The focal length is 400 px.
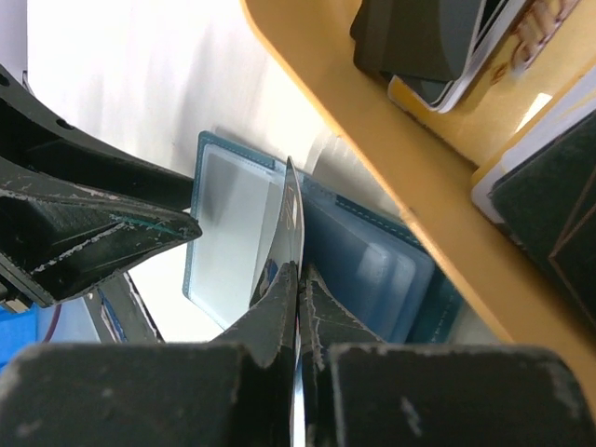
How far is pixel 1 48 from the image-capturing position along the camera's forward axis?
611mm

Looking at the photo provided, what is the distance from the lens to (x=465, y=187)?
10.4 centimetres

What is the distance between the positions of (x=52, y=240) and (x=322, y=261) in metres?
0.136

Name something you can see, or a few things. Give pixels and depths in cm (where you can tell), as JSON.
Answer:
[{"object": "tan tray", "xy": [395, 158], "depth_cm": 9.7}, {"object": "card", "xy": [292, 200]}]

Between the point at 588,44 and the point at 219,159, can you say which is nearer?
the point at 588,44

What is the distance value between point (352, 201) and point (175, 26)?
177 millimetres

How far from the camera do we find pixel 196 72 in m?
0.232

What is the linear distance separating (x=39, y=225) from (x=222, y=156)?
0.092 metres

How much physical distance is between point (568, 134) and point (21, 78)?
792 millimetres

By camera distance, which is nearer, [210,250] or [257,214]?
[257,214]

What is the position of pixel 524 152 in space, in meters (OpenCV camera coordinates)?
(0.050, -0.016, 0.088)

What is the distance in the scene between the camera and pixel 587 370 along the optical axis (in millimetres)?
75

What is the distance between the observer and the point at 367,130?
0.332 ft

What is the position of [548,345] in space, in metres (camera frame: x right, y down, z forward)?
(0.047, 0.023, 0.074)

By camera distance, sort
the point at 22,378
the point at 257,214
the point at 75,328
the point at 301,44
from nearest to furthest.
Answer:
1. the point at 22,378
2. the point at 301,44
3. the point at 257,214
4. the point at 75,328

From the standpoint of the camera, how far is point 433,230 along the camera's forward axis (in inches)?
3.27

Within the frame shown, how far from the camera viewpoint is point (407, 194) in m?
0.088

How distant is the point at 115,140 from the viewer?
1.139 feet
